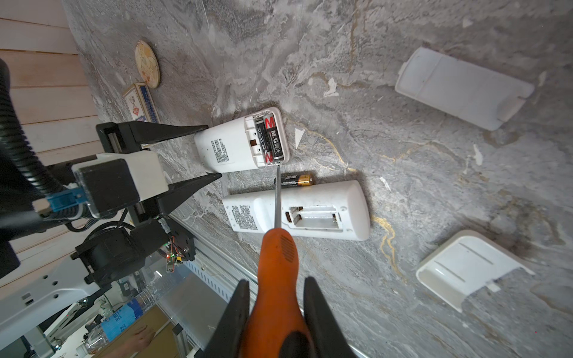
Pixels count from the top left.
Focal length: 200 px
Question: Is the point at x=466, y=143 or is the point at x=144, y=143 the farther one from the camera?
Answer: The point at x=144, y=143

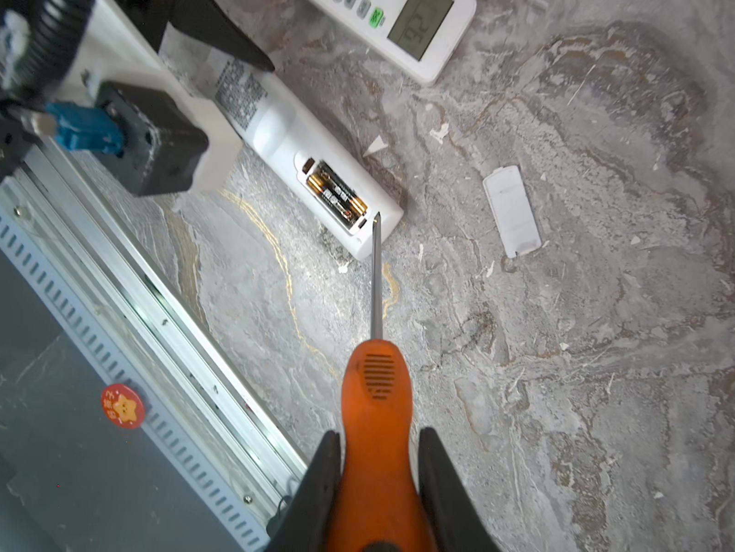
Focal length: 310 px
Question: Is the point at x=270, y=353 or is the point at x=338, y=509 the farther one from the camera?
Answer: The point at x=270, y=353

